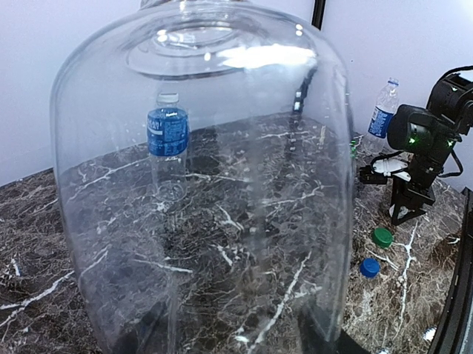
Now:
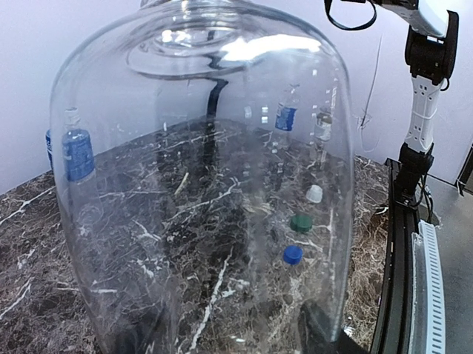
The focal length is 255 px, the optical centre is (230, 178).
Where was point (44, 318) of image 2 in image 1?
[116, 286]
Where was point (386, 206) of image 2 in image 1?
[458, 238]
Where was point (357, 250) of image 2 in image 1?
[425, 276]
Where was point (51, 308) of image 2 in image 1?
[124, 278]
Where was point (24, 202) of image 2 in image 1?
[109, 170]
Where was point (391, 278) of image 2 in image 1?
[450, 311]
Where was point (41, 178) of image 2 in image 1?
[129, 150]
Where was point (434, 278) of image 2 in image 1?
out of view
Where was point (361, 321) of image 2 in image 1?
[415, 347]
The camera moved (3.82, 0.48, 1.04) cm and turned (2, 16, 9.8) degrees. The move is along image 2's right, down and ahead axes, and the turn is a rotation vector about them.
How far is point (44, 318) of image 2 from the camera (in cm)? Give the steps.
Same point in image 1: (116, 286)
Lens distortion: too large to triangulate
Estimated depth ≈ 22.3 cm
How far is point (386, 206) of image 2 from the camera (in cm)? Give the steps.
Same point in image 1: (458, 238)
Lens distortion: too large to triangulate
Estimated depth ≈ 51.0 cm
